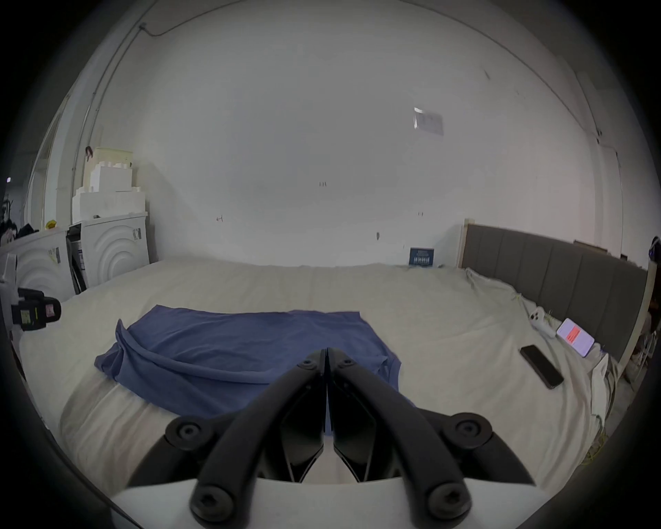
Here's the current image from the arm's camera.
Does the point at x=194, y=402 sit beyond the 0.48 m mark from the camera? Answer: no
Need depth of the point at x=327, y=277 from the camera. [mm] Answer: approximately 869 mm
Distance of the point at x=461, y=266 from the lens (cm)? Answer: approximately 108.2 cm
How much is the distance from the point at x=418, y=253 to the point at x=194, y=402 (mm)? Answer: approximately 1262 mm
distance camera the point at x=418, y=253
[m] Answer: approximately 1.164 m
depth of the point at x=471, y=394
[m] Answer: approximately 0.251 m
